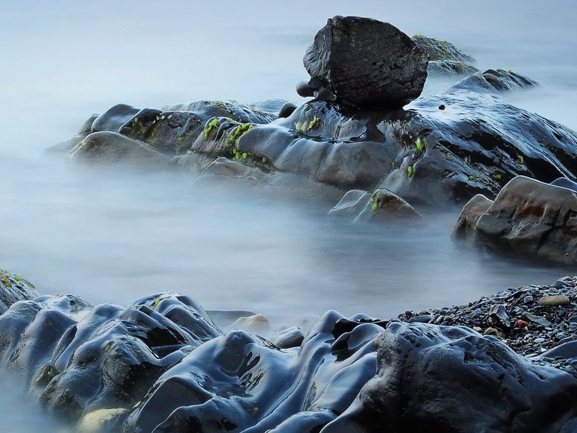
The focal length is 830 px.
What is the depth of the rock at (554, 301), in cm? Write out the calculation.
Edge pixels: (538, 301), (570, 300)
Actual span: about 18.9 cm
Span in pixels = sqrt((570 - 538)^2 + (301 - 300)^2) = 32 px
Distance from the camera = focal length * actual span / span in pixels = 830 * 18.9 / 32 = 490.2 cm
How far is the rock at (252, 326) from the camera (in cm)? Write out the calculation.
Edge pixels: (232, 324), (269, 332)
Actual span: about 28.8 cm
Span in pixels = sqrt((269 - 232)^2 + (332 - 324)^2) = 38 px
Distance from the camera = focal length * actual span / span in pixels = 830 * 28.8 / 38 = 629.1 cm
